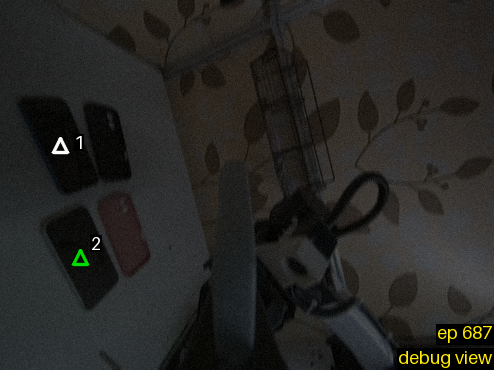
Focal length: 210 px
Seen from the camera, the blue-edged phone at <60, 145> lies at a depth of 35.0 cm.
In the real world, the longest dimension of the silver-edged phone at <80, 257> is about 14.6 cm.
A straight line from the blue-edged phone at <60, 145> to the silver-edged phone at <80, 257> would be 17.4 cm long.
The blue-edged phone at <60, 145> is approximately 6.9 cm in width.
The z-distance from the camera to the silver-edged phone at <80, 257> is 34.0 cm.
